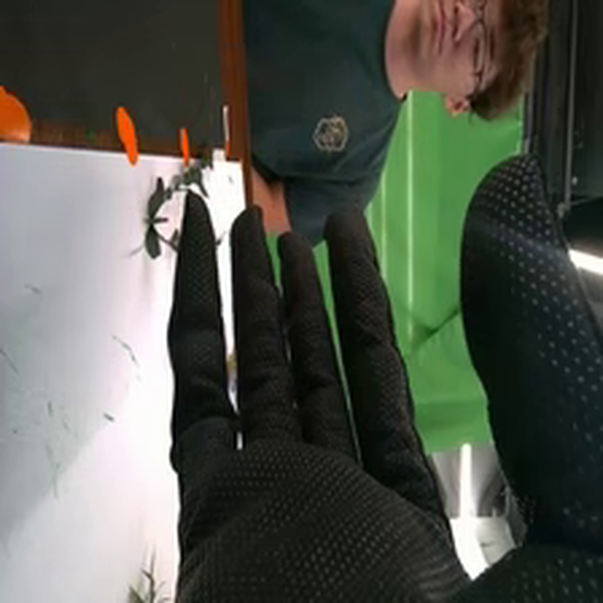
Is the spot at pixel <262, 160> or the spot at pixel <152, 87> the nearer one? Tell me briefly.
The spot at pixel <152, 87>, it seems.

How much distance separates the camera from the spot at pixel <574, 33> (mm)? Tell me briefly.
Close to 1970 millimeters.

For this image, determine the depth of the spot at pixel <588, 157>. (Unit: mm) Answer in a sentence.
I'd say 1935 millimeters.

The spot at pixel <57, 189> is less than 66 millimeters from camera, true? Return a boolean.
False

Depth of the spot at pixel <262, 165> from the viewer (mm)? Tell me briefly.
Roughly 797 millimeters from the viewpoint.

